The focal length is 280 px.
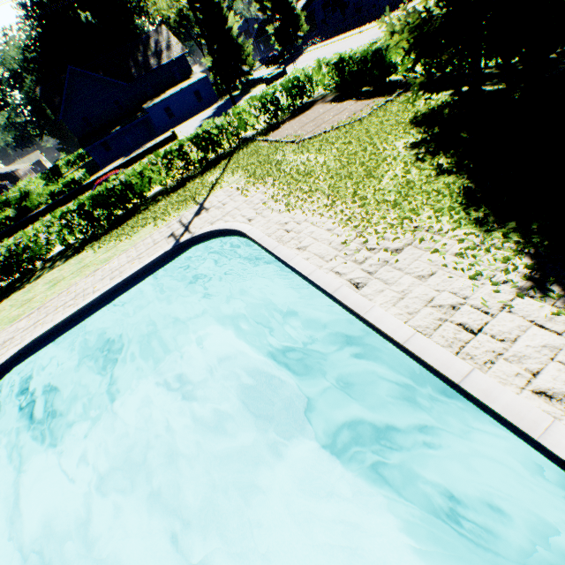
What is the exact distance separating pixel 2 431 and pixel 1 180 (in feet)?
310

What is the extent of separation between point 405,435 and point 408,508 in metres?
1.18

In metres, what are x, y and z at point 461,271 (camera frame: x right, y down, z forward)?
(2.97, -0.18, 4.69)

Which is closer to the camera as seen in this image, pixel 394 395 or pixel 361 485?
pixel 361 485

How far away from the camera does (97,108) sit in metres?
40.3

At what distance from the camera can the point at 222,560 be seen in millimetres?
5340

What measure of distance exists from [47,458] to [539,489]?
42.0 ft

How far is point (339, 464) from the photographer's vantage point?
5.69 meters

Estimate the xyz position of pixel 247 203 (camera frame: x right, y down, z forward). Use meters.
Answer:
(-1.27, -2.87, 10.27)

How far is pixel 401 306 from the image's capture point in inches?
183

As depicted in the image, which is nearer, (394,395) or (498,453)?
(498,453)

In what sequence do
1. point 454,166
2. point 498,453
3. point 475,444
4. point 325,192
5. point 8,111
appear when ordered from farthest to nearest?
point 8,111 → point 325,192 → point 454,166 → point 475,444 → point 498,453

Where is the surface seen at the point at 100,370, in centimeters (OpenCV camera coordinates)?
(-687, 331, 1065)

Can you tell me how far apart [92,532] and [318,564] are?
18.8 feet

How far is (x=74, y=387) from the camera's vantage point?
10.4 meters

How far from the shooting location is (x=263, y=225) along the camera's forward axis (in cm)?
858

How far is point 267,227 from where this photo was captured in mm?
8406

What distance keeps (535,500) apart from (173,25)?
6416 centimetres

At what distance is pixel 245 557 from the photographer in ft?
17.1

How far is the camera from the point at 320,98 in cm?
1777

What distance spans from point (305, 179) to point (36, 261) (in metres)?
14.7

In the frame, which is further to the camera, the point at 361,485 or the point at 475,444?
the point at 361,485

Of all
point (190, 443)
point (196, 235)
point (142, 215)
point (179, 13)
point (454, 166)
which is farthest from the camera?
point (179, 13)
